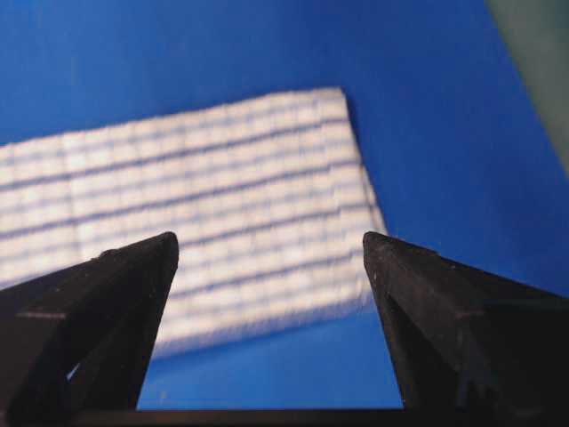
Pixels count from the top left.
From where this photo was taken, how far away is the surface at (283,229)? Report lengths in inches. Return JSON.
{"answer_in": 12.7}
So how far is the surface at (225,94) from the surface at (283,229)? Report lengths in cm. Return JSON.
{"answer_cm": 9.2}
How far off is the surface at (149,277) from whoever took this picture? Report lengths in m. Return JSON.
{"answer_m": 0.131}
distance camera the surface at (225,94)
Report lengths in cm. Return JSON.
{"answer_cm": 34.9}
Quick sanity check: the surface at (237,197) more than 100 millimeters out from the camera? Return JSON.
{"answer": true}
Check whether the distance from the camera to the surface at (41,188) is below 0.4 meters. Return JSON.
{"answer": true}
